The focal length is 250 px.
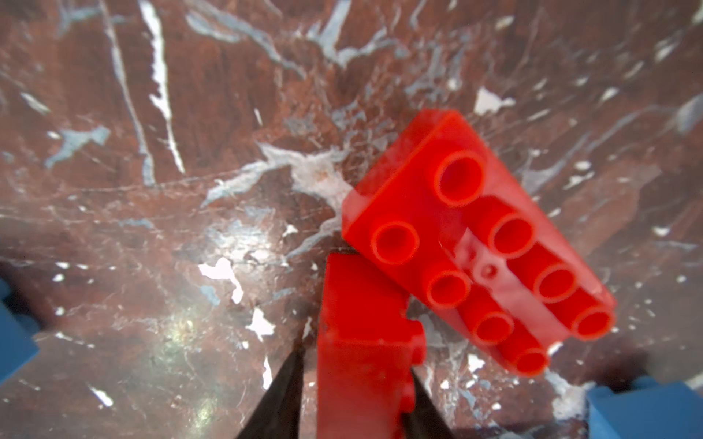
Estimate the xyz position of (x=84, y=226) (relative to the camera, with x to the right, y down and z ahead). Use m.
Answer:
(-0.078, 0.002, 0.075)

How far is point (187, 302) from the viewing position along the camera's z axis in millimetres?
86

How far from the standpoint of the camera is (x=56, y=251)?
78 mm

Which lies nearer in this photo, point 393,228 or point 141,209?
point 393,228

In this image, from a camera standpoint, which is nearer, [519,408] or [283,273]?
[283,273]

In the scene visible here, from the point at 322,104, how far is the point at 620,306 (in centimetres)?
11.6

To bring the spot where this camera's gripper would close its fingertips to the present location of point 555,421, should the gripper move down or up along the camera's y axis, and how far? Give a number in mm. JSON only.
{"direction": "down", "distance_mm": 32}

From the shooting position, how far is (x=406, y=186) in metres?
0.05

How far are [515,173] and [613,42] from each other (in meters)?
0.03

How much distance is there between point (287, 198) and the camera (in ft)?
0.23

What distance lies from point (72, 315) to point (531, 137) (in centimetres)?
15.6

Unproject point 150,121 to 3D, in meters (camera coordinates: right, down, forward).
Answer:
(-0.049, -0.024, 0.063)

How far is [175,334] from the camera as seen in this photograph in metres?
0.09

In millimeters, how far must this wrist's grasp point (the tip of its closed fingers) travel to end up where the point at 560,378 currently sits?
88

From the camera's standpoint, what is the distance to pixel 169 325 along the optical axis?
0.09 metres

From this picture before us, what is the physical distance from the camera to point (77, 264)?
8.0 cm

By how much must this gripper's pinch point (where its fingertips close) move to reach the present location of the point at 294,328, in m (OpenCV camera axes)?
(-0.016, -0.014, -0.005)

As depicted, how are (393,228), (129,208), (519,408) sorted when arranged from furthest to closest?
(519,408) > (129,208) > (393,228)

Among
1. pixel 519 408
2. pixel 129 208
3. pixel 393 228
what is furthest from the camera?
pixel 519 408

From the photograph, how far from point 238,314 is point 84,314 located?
0.181 feet

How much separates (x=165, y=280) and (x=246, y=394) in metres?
0.06

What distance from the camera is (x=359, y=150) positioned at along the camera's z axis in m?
0.07

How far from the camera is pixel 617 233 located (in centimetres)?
7.4

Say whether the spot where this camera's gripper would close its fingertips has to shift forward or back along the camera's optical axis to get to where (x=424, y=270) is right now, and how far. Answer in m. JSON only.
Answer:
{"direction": "back", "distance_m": 0.039}

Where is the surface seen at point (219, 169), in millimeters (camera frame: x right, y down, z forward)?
(-34, -13, 68)

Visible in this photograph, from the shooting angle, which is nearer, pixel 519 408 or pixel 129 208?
pixel 129 208
